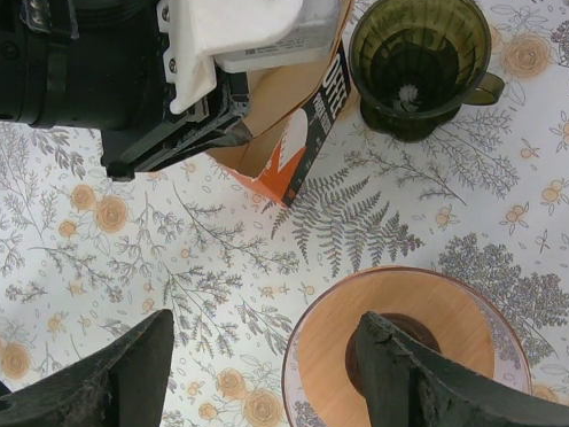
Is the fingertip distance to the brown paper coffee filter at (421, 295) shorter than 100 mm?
No
